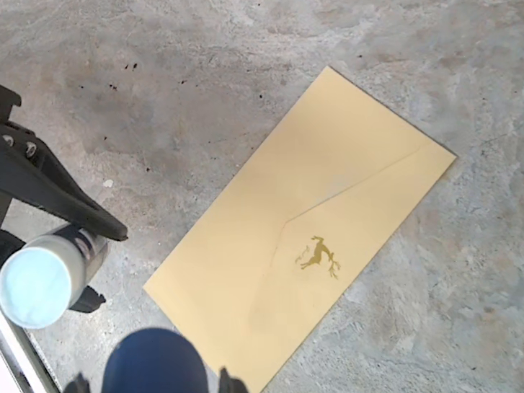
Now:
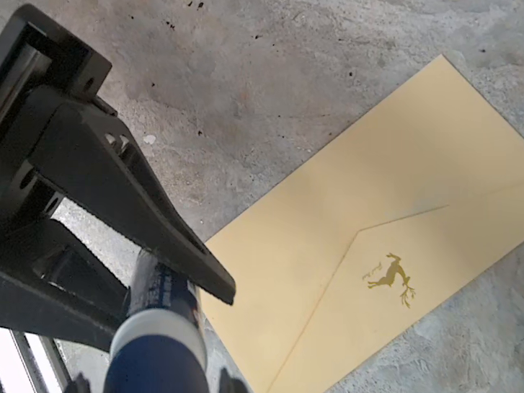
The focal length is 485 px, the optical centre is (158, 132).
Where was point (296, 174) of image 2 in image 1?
[230, 187]
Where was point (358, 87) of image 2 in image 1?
[268, 105]
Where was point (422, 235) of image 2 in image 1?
[338, 216]
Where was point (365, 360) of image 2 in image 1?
[309, 333]
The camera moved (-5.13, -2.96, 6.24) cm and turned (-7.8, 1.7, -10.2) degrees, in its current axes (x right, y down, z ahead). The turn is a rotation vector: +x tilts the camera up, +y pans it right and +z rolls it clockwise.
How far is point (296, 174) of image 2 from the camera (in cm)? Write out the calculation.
Same point in image 1: (230, 187)
Lens distortion: small
Without the rotation = (230, 187) rotated by (7.8, -1.7, 10.2) degrees = (210, 131)
Parallax in x = 210 - 296 = -86 px
Pixels from centre = 210 - 158 = 52 px
Depth = (focal length × move right - pixels from centre × move ahead) / parallax = (485 × (-5.13) - 52 × 6.24) / (-86) = (-2488.05 - 324.48) / (-86) = -2812.53 / (-86) = 32.7 cm
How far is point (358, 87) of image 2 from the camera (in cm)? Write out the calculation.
Same point in image 1: (268, 105)
Lens distortion: small
Without the rotation = (268, 105) rotated by (7.8, -1.7, 10.2) degrees = (263, 58)
Parallax in x = 263 - 358 = -95 px
Pixels from centre = 263 - 158 = 105 px
Depth = (focal length × move right - pixels from centre × move ahead) / parallax = (485 × (-5.13) - 105 × 6.24) / (-95) = (-2488.05 - 655.2) / (-95) = -3143.25 / (-95) = 33.1 cm
